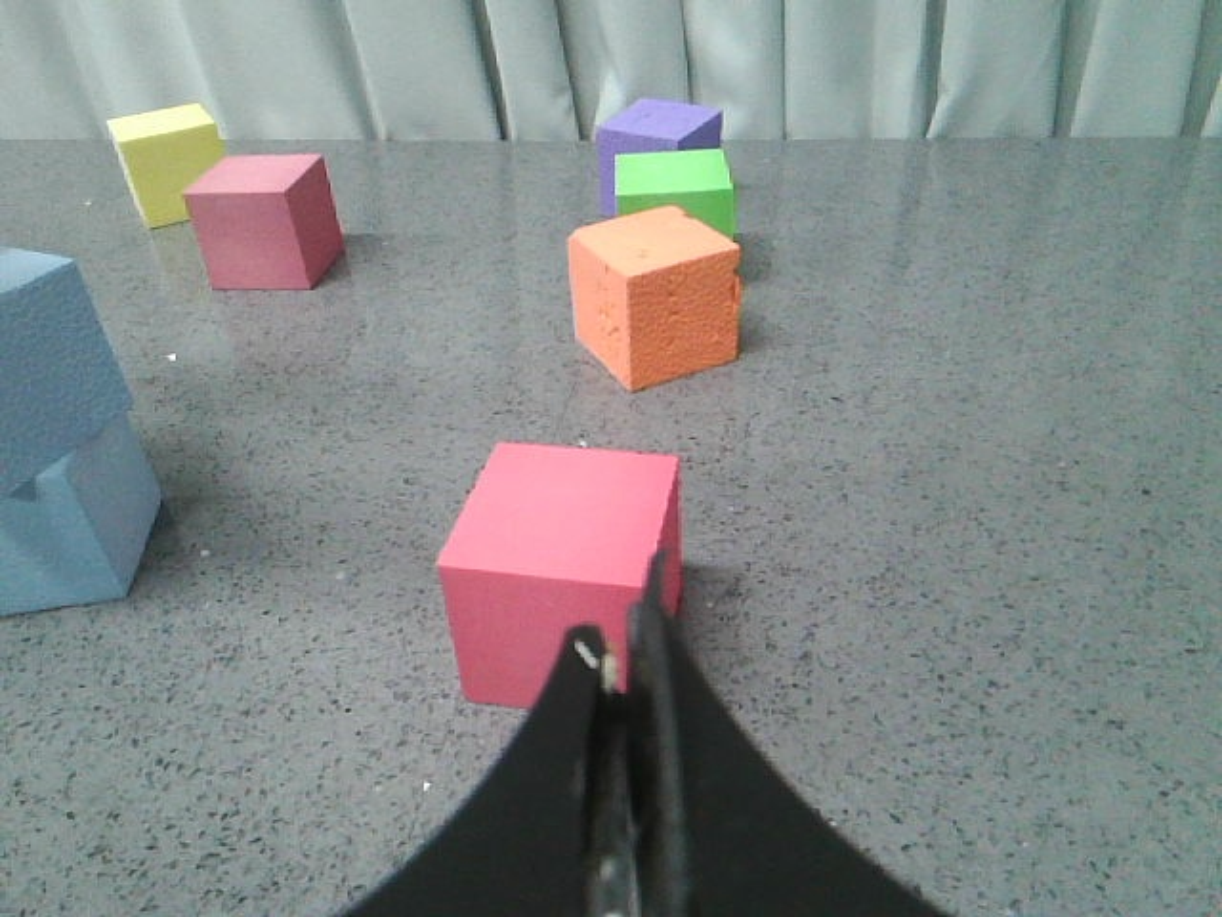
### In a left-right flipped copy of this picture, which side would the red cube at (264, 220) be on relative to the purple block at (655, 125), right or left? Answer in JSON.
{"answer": "right"}

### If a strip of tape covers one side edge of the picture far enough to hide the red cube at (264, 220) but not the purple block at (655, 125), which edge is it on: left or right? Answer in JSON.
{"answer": "left"}

